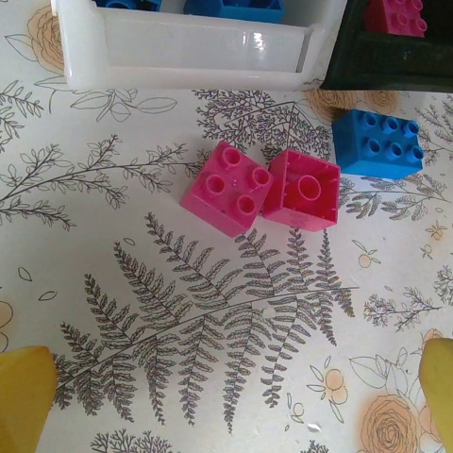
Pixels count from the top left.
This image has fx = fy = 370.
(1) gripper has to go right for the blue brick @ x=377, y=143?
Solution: yes
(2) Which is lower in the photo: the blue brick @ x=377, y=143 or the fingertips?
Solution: the fingertips
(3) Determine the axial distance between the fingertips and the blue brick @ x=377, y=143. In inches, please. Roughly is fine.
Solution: approx. 5 inches
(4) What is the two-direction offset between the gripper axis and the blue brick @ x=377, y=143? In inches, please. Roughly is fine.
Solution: 3 inches to the right and 1 inch up
